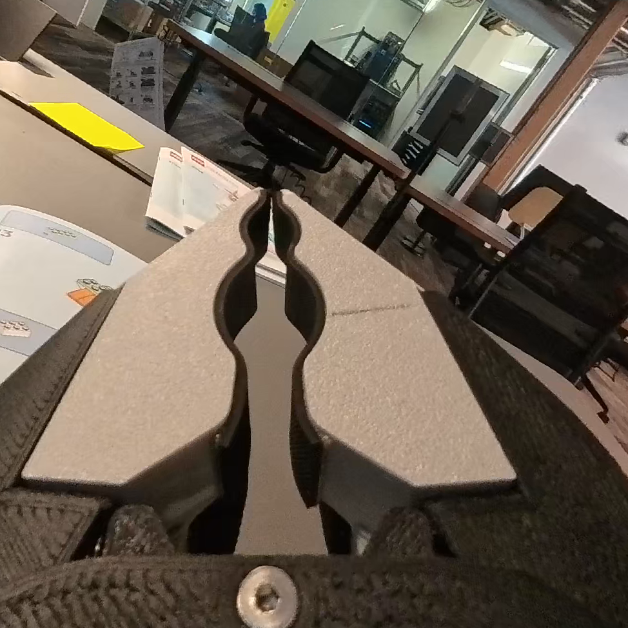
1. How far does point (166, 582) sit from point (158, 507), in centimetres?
about 1.6 centimetres
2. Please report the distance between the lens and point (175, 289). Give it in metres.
about 0.095 metres
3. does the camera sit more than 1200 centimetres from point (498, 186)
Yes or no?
no
